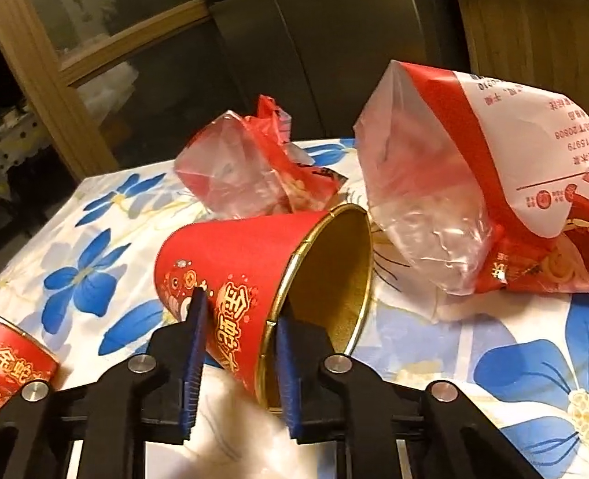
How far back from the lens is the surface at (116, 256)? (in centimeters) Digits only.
25.5
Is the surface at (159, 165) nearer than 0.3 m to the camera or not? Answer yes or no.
No
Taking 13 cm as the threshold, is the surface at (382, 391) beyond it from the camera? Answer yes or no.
No
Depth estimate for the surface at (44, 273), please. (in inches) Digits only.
10.4
